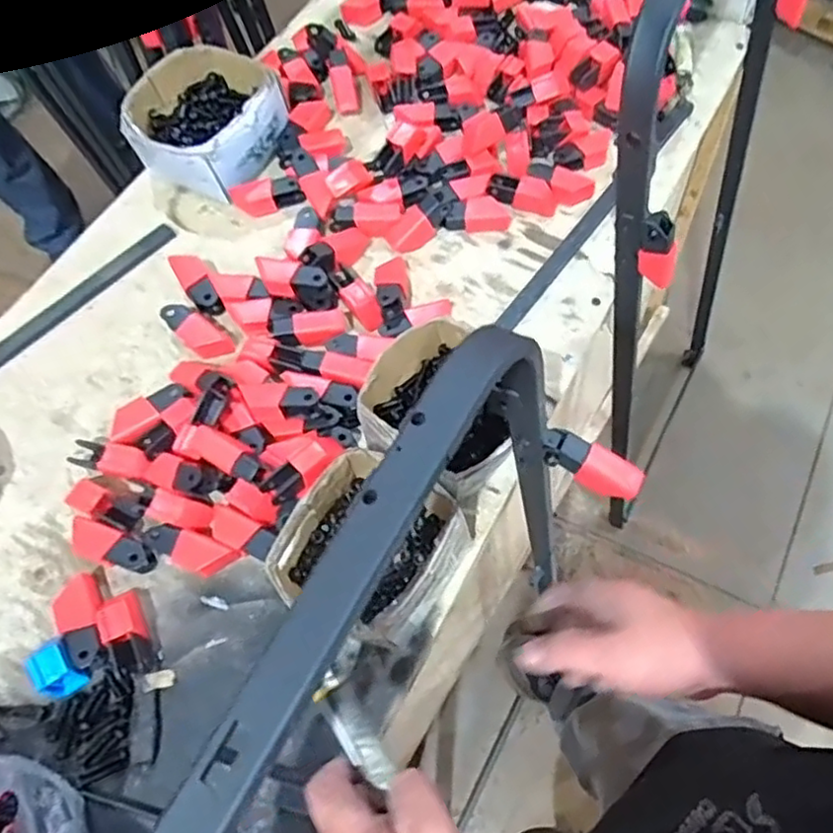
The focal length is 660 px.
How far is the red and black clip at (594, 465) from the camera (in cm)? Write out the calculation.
Opposite edges: (544, 437), (639, 492)
Actual span ≈ 9.2 cm
Span in the image = sqrt((639 - 544)^2 + (492 - 437)^2) = 110 px
Depth = focal length * actual span / span in the image = 660 * 9.2 / 110 = 55.2 cm
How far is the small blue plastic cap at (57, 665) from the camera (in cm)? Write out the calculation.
Opposite edges: (37, 649), (72, 696)
Actual span ≈ 5.2 cm
Span in the image = sqrt((72 - 37)^2 + (696 - 649)^2) = 59 px
Depth = focal length * actual span / span in the image = 660 * 5.2 / 59 = 58.2 cm
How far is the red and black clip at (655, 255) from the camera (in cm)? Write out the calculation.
Opposite edges: (661, 211), (654, 288)
Actual span ≈ 8.1 cm
Span in the image = sqrt((661 - 654)^2 + (288 - 211)^2) = 77 px
Depth = focal length * actual span / span in the image = 660 * 8.1 / 77 = 69.4 cm
